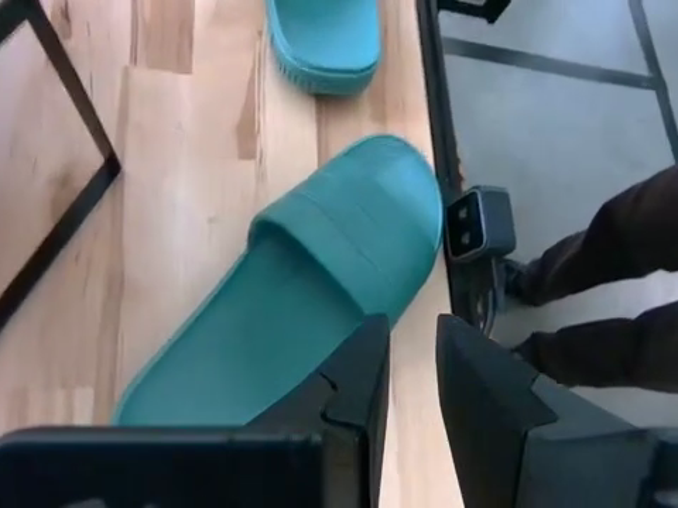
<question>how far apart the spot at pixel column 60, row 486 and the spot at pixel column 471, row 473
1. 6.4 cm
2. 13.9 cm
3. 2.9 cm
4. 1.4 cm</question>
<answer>1</answer>
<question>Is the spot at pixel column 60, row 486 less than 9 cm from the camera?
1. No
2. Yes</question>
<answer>2</answer>
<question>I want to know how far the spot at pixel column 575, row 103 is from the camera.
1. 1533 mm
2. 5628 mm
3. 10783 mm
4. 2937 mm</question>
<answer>1</answer>
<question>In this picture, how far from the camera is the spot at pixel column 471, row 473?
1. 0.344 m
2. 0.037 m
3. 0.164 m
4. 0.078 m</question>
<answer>4</answer>
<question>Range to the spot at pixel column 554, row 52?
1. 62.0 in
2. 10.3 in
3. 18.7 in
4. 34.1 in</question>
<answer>1</answer>
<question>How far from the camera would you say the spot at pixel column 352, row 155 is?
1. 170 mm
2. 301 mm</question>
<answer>2</answer>
